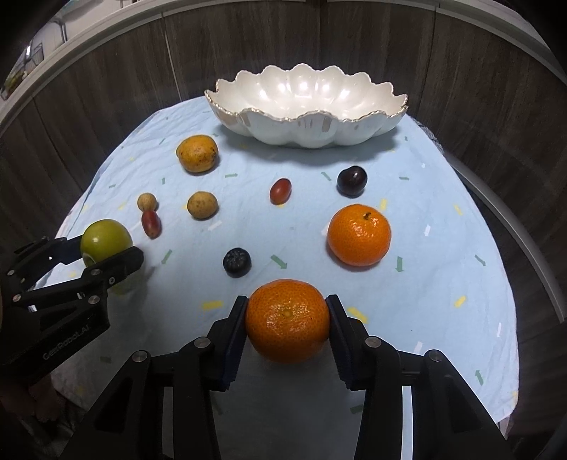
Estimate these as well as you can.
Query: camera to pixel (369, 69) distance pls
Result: 15.3 in.
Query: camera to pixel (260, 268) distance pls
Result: 6.2 in.
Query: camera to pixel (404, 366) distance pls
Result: 2.5 in.
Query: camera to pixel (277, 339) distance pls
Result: 3.5 in.
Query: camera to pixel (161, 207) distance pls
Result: 7.9 in.
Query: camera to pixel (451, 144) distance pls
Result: 12.7 in.
